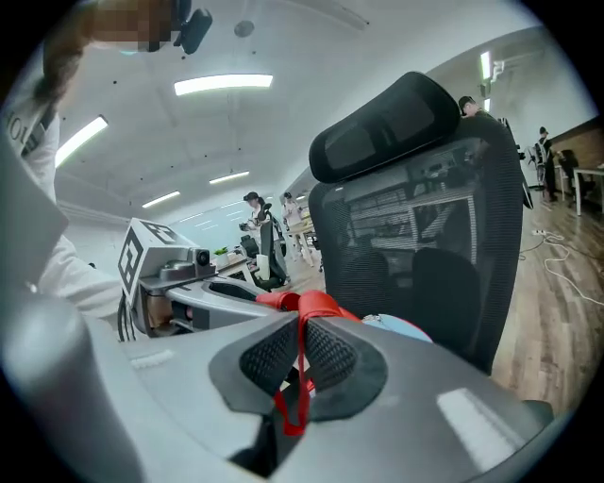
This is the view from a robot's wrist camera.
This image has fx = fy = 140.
Prompt: Camera distance of the surface at (385, 260)? Tell me briefly.
Response: 295 mm or so.

Prompt: nearer the camera? the surface at (224, 258) or the surface at (256, 169)
Tell me briefly.
Response: Looks like the surface at (224, 258).

Prompt: Work out how far the surface at (221, 191) is from the camera's viewpoint. Tell me briefly.
Response: Roughly 4686 mm.

Prompt: Which is nearer to the camera, would you say: the surface at (235, 311) or the surface at (312, 268)? Tell me briefly.
Response: The surface at (235, 311) is closest.

Prompt: what is distance of the surface at (397, 199) to the camera
Tell me briefly.
Response: Maybe 264 mm.

Prompt: How far does the surface at (224, 258) sit from the surface at (235, 311)? Tell me briefly.
Response: It's about 1164 mm.

Prompt: Any idea how far the surface at (312, 268) is from the surface at (385, 260)? Tell me briefly.
Response: Just about 2463 mm.

